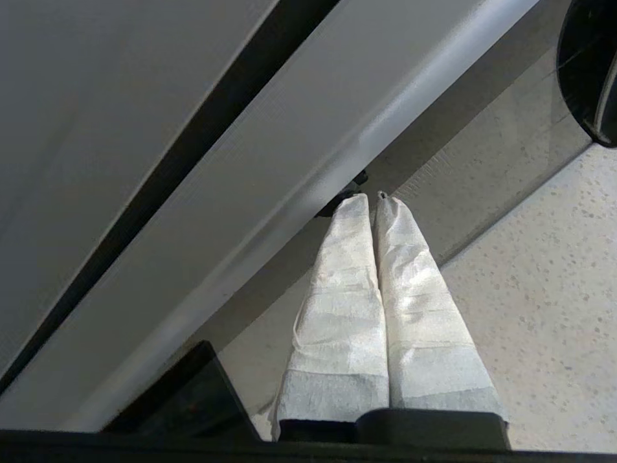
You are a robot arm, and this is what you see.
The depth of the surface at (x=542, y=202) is 321 mm.
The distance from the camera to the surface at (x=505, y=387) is 321 mm.
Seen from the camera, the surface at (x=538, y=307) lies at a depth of 315 mm.
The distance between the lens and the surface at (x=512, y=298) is 325 mm.
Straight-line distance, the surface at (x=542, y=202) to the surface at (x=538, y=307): 83 mm.
